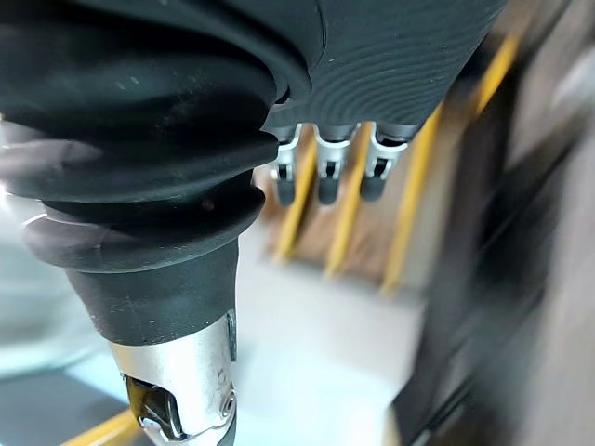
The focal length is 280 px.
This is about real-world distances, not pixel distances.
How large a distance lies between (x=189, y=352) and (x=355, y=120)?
8.6cm

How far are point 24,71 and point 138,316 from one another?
0.053 m

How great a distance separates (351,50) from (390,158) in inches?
3.65

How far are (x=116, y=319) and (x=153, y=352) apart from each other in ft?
0.047

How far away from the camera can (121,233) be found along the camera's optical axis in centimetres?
5.2

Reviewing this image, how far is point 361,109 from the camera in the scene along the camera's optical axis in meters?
0.085

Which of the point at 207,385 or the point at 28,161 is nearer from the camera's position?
the point at 28,161

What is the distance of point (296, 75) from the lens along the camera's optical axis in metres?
0.061

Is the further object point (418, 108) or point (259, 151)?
point (418, 108)

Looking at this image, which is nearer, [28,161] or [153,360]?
[28,161]

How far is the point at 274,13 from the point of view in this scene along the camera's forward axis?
6.7cm

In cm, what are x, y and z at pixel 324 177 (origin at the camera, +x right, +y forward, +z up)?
(2.4, 18.8, 3.8)

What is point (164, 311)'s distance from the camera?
0.232ft

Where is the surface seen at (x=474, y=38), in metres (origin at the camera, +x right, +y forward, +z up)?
(0.042, 0.063, 0.045)

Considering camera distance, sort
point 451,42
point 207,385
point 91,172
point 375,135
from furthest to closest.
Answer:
point 375,135 → point 207,385 → point 451,42 → point 91,172

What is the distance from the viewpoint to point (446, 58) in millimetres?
67

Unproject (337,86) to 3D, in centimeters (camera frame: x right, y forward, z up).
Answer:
(1.3, 7.6, 4.0)

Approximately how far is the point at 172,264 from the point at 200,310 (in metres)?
0.021

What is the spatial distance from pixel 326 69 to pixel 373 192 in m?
0.120

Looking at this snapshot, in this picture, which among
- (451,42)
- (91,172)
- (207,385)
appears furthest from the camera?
(207,385)

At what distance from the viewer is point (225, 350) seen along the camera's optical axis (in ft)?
0.298

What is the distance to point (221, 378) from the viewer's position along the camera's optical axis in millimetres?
90

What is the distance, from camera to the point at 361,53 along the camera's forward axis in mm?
63
